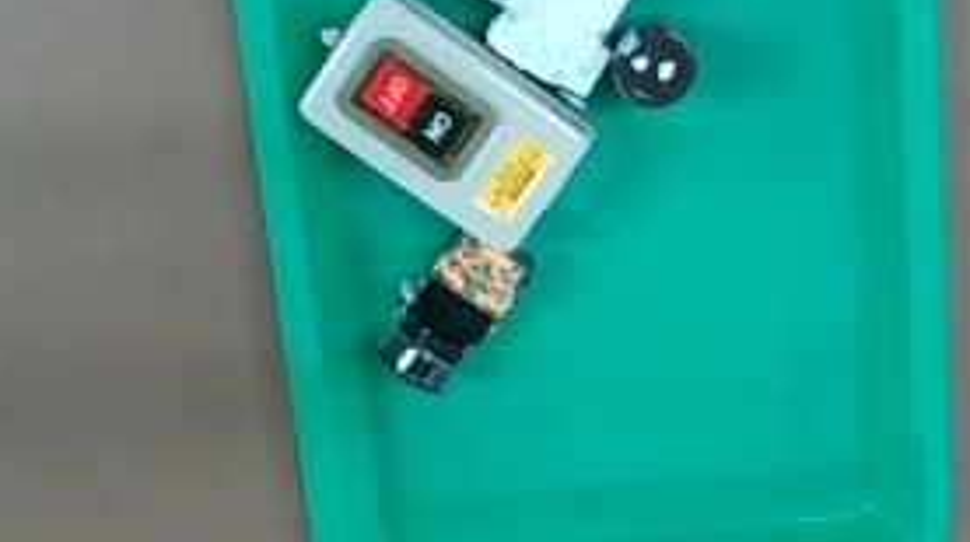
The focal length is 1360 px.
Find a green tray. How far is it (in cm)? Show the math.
Position in the image: (793, 386)
Edge pixels: (263, 233), (947, 178)
Size in the image = sqrt((947 - 263)**2 + (233 - 178)**2) = 686 px
True size ~ 26.6 cm
Depth = focal length * true size / size in the image = 1360 * 26.6 / 686 = 52.7 cm
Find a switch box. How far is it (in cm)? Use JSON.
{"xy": [446, 113], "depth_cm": 49.6}
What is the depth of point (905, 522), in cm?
56.9
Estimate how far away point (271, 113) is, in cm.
51.8
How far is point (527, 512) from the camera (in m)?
0.589
